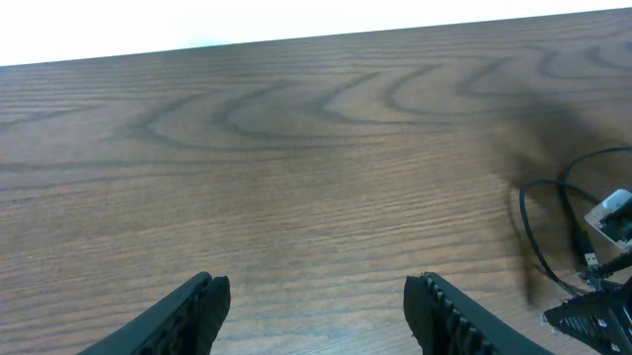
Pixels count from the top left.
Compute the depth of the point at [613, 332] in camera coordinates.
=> 24.5 cm
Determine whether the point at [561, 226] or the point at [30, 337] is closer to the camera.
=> The point at [30, 337]
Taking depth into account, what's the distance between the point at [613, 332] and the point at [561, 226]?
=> 15.8 cm
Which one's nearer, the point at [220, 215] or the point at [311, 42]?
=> The point at [220, 215]
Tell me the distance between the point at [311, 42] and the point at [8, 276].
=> 40.0 cm
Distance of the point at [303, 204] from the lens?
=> 34.6 cm
